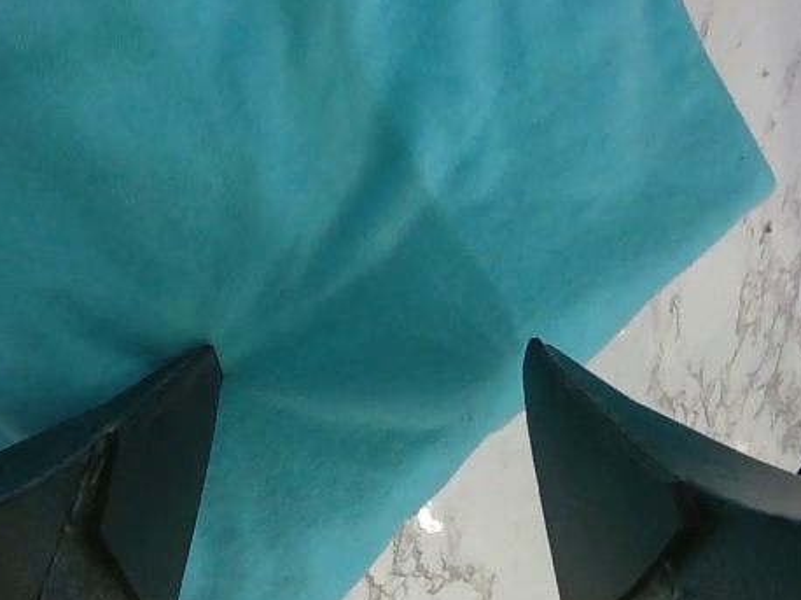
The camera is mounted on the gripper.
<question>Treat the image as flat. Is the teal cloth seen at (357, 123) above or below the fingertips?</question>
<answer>In the image, the teal cloth seen at (357, 123) is above the fingertips.</answer>
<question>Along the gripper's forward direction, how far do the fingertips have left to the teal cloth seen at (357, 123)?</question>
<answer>The teal cloth seen at (357, 123) is 3.6 cm ahead.</answer>
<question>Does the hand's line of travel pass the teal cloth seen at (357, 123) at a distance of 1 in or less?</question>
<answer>No.</answer>
